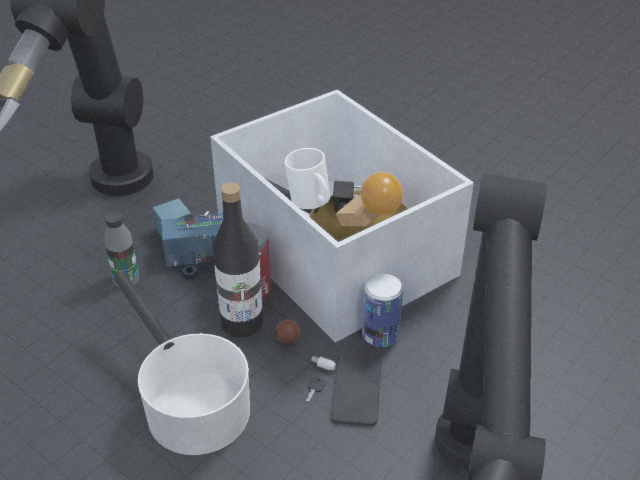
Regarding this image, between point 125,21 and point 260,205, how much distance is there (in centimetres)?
120.3

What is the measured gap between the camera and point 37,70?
7.306 feet

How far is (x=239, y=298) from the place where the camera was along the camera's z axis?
1417 mm

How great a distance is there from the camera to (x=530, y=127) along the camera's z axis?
2.009m

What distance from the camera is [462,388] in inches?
47.51

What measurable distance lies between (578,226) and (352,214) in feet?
1.696

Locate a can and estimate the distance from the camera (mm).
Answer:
(382, 310), 1397 mm

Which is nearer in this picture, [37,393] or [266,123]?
[37,393]

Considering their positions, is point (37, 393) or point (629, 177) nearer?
point (37, 393)

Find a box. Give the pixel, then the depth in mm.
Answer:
[190, 239], 1589 mm

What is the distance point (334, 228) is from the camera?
1.655 metres

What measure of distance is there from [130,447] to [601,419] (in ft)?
2.463

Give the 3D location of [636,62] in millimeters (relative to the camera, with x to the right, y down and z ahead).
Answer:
(859, -482, 2260)

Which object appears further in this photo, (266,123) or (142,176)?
(142,176)

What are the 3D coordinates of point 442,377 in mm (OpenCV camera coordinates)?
(207, 233, 1408)

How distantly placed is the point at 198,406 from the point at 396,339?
0.362 meters

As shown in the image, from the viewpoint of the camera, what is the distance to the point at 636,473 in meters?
1.263

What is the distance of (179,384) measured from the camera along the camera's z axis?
139.1 centimetres

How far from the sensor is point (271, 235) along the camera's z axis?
1.520 metres
